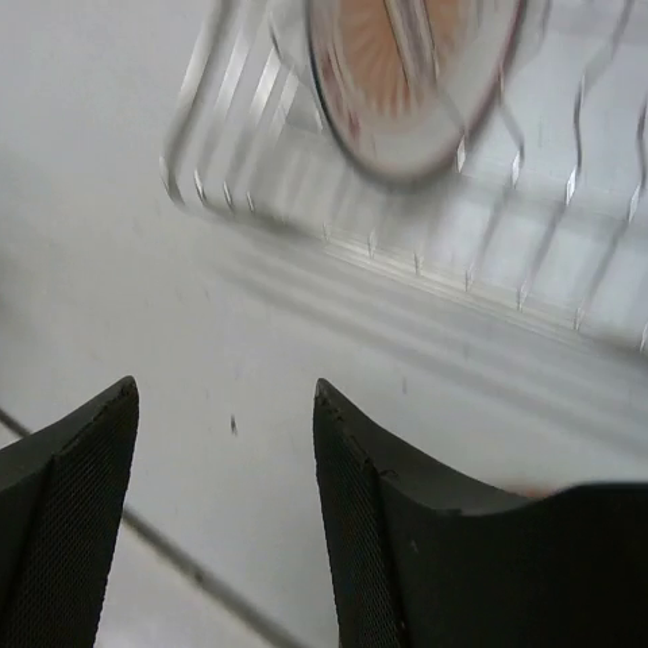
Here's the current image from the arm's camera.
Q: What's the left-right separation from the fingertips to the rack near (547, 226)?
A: 18.2 cm right.
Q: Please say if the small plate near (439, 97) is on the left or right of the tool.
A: Right.
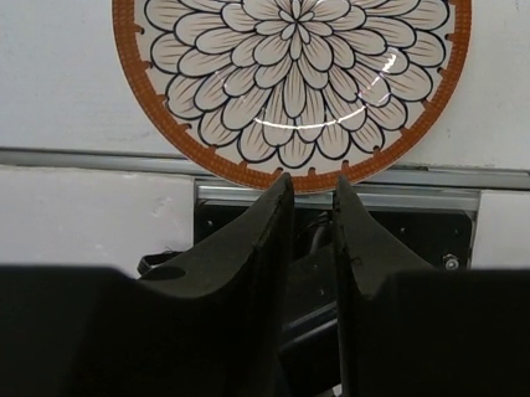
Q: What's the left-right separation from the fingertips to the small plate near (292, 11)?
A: 2.0 cm left.
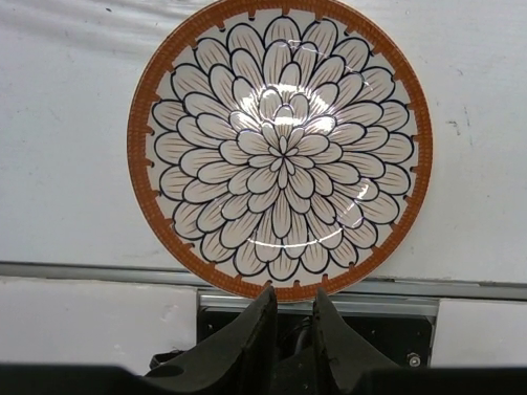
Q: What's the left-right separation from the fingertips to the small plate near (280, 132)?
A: 1.7 cm left.
